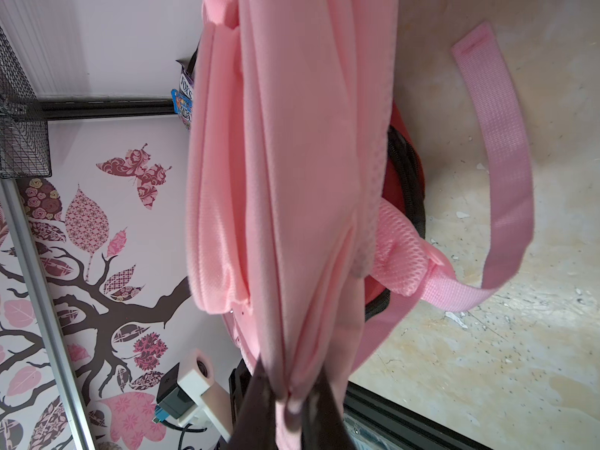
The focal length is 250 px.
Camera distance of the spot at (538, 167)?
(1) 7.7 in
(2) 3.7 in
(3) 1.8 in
1
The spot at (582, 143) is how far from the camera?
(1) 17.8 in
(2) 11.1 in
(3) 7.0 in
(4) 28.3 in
3
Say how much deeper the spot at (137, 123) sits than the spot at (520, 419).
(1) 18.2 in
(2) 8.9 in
1
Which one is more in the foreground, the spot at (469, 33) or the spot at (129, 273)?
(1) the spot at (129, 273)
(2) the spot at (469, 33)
2
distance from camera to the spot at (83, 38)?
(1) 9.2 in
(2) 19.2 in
2
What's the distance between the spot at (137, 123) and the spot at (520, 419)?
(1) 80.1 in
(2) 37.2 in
2
